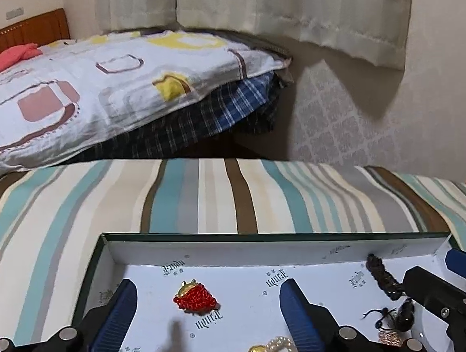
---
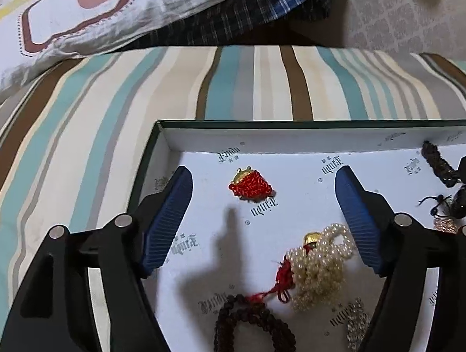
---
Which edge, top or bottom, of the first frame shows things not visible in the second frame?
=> Top
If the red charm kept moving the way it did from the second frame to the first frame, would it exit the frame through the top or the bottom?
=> The bottom
